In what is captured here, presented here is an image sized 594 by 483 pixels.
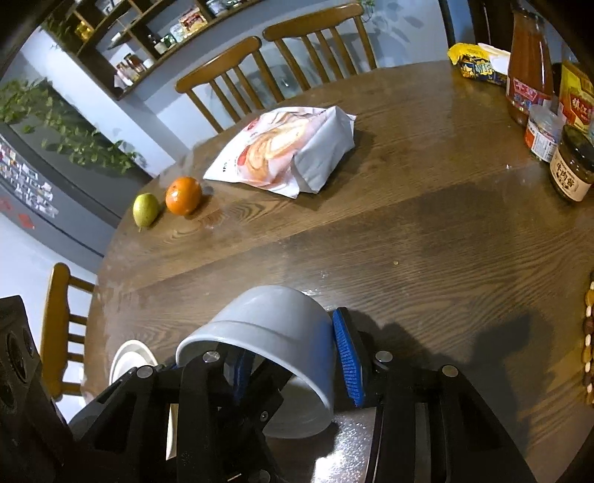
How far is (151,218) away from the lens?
0.364 m

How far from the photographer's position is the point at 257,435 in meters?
0.061

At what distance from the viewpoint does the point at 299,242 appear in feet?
0.719

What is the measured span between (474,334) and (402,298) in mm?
67

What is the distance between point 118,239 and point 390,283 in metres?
0.605

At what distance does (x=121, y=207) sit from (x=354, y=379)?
1395mm

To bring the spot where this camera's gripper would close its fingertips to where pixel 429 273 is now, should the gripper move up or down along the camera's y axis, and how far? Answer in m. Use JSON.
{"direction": "up", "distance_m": 0.021}

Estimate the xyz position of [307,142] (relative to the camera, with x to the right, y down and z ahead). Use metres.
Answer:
(0.012, -0.101, 0.190)

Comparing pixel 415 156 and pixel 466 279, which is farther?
pixel 415 156

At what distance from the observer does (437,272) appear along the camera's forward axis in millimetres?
153

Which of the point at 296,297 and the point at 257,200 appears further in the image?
the point at 257,200

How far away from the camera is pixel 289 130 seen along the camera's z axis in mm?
214

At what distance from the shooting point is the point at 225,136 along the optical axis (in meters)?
0.404

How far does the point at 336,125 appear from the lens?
199 mm

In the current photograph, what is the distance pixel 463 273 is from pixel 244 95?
1.136m

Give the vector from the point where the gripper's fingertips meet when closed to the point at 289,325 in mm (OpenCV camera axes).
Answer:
(-3, -6, -33)

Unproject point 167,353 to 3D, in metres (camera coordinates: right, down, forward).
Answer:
(-0.156, 0.122, 0.230)

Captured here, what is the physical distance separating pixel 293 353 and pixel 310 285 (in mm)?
116

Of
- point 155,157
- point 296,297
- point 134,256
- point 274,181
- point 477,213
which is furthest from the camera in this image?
point 155,157

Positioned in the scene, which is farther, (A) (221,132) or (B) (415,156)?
(A) (221,132)

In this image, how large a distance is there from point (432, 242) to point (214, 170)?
1.019 feet

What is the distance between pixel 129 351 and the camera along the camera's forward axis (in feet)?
0.594

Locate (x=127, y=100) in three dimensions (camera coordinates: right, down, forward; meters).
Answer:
(-0.909, -0.831, 0.773)

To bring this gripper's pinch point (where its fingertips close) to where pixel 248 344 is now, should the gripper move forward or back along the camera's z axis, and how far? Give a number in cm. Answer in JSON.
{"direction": "back", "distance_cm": 5.1}

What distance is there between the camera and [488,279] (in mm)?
130

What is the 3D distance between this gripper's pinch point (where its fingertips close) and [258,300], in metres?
0.029

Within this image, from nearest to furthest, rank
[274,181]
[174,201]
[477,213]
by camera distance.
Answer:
1. [477,213]
2. [274,181]
3. [174,201]
